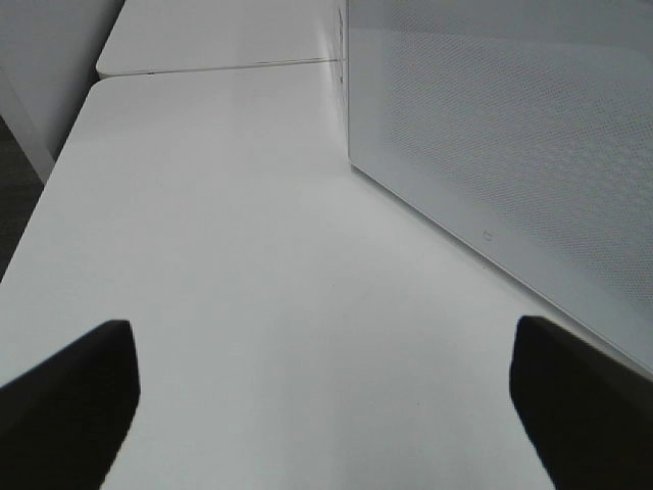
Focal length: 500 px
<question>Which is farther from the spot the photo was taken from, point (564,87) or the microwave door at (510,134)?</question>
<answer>the microwave door at (510,134)</answer>
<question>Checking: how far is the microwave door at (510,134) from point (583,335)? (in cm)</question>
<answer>approx. 16.8 cm</answer>
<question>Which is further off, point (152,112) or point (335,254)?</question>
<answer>point (152,112)</answer>
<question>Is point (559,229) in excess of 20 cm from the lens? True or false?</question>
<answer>true</answer>
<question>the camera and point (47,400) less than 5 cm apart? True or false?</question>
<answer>false</answer>
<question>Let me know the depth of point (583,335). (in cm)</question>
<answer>approx. 38.5 cm</answer>
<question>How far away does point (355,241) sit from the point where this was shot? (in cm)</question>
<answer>approx. 46.1 cm</answer>
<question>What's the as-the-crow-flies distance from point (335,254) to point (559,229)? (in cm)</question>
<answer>approx. 18.5 cm</answer>
